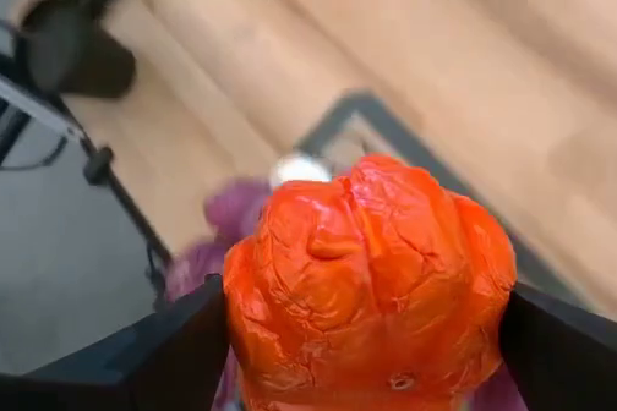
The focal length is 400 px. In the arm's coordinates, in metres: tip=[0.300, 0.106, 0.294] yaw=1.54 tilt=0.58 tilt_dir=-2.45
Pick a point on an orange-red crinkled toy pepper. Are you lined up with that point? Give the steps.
Orange-red crinkled toy pepper: at (367, 294)
Going straight down, the gripper lands at: (367, 291)
Gap right in the picture ≈ 0.008 m
Gap up in the picture ≈ 0.002 m
Picture right, in the arm's axes = (cos(yaw), sin(yaw)) = (cos(1.54), sin(1.54)) = (0.031, 1.000)
Picture up, in the arm's axes = (-sin(yaw), cos(yaw)) = (-1.000, 0.031)
Move = gap right × picture right + gap up × picture up = 0.008 × (0.031, 1.000) + 0.002 × (-1.000, 0.031) = (-0.002, 0.008) m
Target = tip + move = (0.300, 0.106) + (-0.002, 0.008) = (0.298, 0.114) m
Distance to move = √((-0.002)² + 0.008²) = 0.008 m
Lined up (within 0.02 m)? 0.008 < 0.02, so yes
